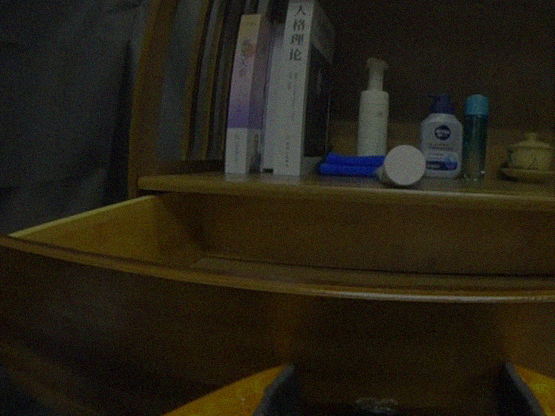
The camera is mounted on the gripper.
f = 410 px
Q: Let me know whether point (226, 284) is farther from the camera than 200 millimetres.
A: No.
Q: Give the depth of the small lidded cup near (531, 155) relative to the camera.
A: Approximately 496 millimetres.
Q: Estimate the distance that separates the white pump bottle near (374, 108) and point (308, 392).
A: Approximately 491 millimetres.
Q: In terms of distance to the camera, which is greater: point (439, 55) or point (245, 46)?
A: Point (439, 55).
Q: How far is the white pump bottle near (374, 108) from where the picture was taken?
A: Approximately 550 millimetres.
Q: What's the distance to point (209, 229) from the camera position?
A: Approximately 509 millimetres.
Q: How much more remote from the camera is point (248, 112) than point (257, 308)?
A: Approximately 356 millimetres.
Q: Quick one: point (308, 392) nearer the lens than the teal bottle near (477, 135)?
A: Yes.
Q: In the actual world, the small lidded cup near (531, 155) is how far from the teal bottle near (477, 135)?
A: Approximately 87 millimetres.
